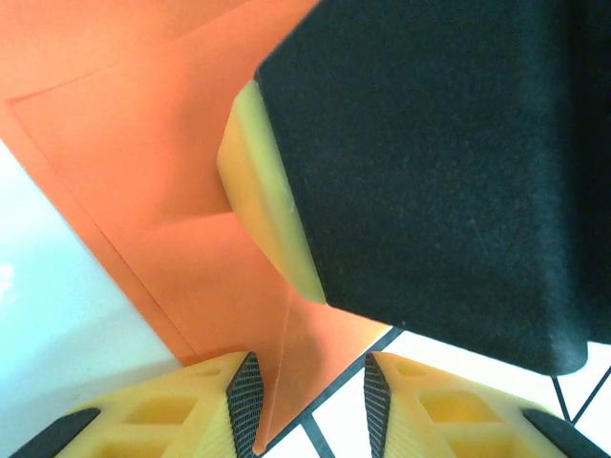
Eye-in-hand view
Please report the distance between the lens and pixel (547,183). 36 millimeters
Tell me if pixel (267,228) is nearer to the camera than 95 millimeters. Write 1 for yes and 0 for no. 1
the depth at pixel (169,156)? 83 millimeters
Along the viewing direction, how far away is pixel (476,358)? 136 millimeters
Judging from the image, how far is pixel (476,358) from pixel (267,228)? 109 millimeters
